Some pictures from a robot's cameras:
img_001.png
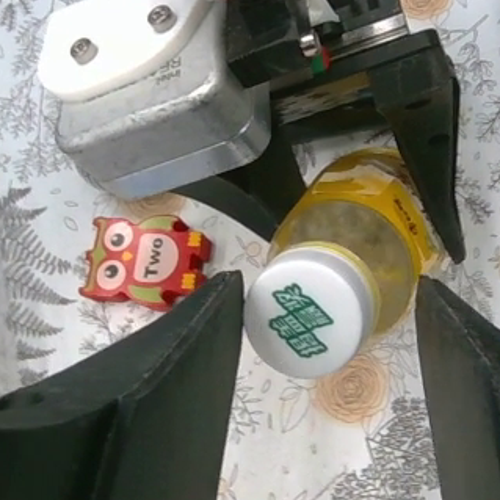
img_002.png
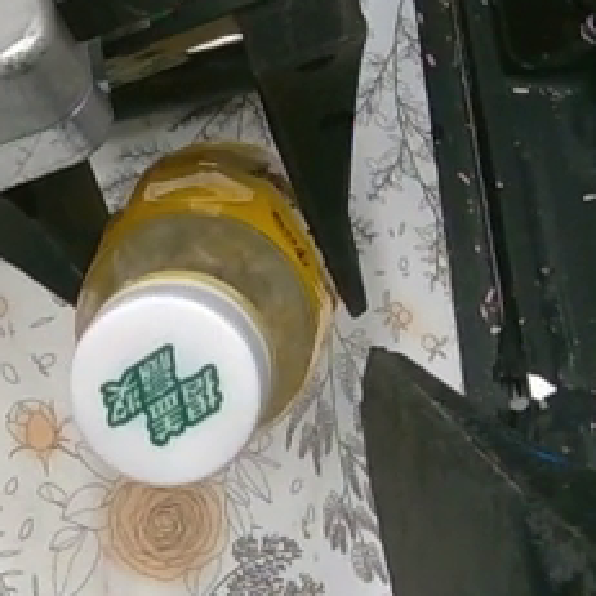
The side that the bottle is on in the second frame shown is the left.
